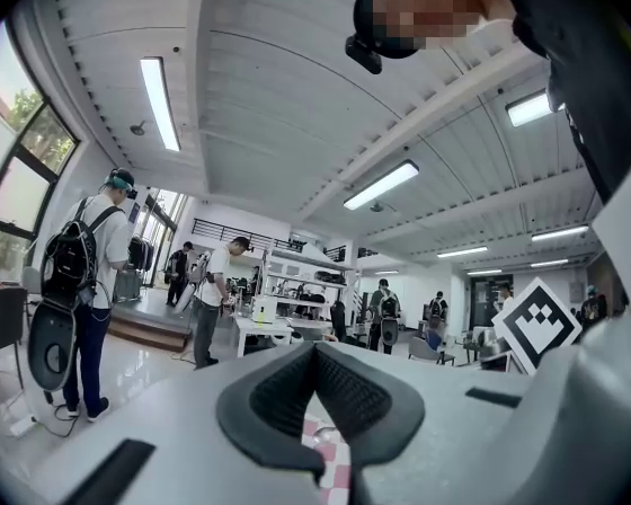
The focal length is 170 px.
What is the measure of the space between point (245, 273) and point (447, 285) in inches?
343.11

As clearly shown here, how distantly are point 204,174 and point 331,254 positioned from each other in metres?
4.545

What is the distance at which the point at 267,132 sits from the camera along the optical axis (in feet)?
5.834

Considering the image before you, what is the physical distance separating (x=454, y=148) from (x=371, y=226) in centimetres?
257.1

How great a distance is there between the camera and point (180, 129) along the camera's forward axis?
5.249 ft

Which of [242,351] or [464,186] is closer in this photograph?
[242,351]

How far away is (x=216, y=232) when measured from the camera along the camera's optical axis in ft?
19.190

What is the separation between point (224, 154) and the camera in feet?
7.075

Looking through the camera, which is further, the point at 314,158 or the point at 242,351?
the point at 314,158

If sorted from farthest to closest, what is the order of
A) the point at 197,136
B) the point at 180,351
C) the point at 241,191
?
the point at 241,191 > the point at 180,351 > the point at 197,136

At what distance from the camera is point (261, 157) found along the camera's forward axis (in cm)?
220.0

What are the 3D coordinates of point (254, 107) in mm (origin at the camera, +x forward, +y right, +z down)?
(1442, -641, -1540)

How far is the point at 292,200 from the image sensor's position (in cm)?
331.4

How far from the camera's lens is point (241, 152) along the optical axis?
211.7 cm

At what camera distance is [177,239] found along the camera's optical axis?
17.121 ft

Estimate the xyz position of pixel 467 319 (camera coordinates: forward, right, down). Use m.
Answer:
(4.949, 5.827, 2.504)

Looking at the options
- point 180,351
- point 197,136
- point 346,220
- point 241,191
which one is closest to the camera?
point 197,136

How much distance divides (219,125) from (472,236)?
17.925 feet

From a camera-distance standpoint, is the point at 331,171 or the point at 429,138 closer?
the point at 429,138

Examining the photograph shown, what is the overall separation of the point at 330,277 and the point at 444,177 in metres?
2.713

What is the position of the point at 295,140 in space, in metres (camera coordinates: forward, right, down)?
(1.878, -0.239, -1.377)

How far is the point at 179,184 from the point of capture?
258.3cm

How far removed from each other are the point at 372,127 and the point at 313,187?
143.3 centimetres
